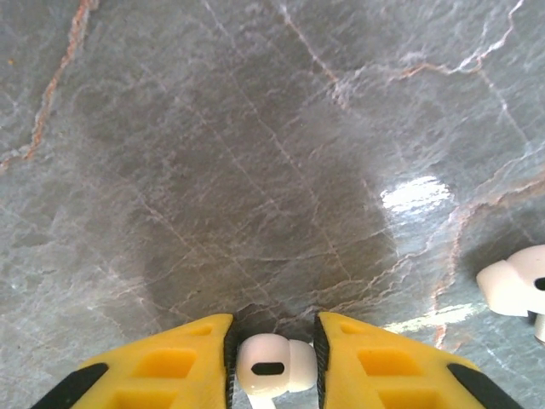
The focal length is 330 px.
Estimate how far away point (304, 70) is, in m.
0.066
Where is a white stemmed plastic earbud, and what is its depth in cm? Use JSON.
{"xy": [275, 365], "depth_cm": 9.1}
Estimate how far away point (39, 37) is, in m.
0.065
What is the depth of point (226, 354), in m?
0.078
